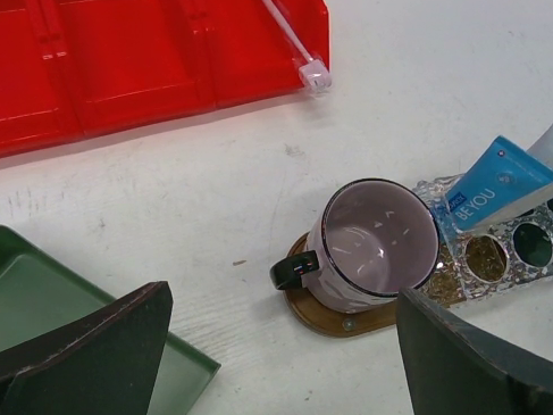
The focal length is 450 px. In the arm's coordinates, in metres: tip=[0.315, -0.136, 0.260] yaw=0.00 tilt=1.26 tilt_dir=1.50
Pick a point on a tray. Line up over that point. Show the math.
Tray: pixel (5, 293)
Going straight down, the gripper lands at: (232, 368)
Gap right in the picture ≈ -0.186 m
Gap up in the picture ≈ 0.051 m
Picture right, in the arm's axes = (cos(yaw), sin(yaw)) = (cos(0.00), sin(0.00)) = (1.000, 0.000)
Picture up, in the arm's axes = (-sin(yaw), cos(yaw)) = (0.000, 1.000)
Move = gap right · picture right + gap up · picture up = -0.186 · (1.000, 0.000) + 0.051 · (0.000, 1.000) = (-0.186, 0.051) m
Target = tip + move = (0.315, -0.136) + (-0.186, 0.051) = (0.129, -0.085) m
Distance to move = √((-0.186)² + 0.051²) = 0.193 m
Already lined up (within 0.02 m)? 0.193 ≥ 0.02, so no
